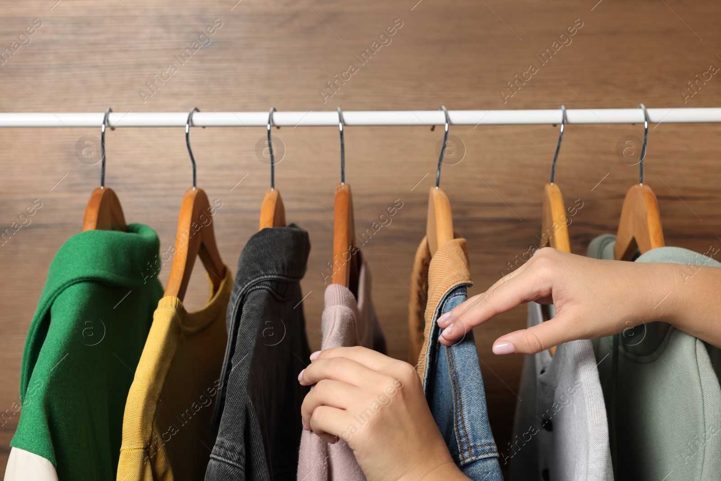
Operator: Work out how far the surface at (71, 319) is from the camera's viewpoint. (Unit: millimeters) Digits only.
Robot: 460
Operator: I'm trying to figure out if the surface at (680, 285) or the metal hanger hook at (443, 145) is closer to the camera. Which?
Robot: surface at (680, 285)
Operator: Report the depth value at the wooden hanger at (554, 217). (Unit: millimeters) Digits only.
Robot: 533
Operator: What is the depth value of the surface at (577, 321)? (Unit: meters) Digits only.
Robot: 0.43
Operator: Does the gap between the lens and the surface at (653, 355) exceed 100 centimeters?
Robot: nope
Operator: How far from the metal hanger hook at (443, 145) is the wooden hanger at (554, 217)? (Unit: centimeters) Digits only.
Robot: 10
